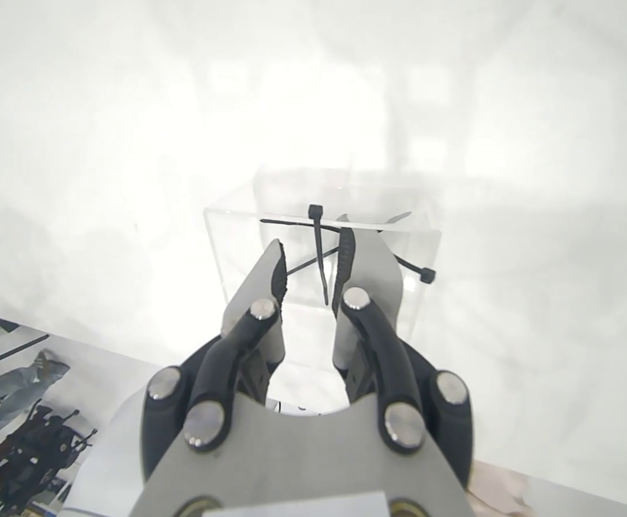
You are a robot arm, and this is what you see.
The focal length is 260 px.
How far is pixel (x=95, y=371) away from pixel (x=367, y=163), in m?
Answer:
2.855 m
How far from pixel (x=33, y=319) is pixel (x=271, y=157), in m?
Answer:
0.354 m
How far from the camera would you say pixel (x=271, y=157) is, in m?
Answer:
0.126 m
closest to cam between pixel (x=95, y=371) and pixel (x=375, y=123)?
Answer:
Pixel (x=375, y=123)
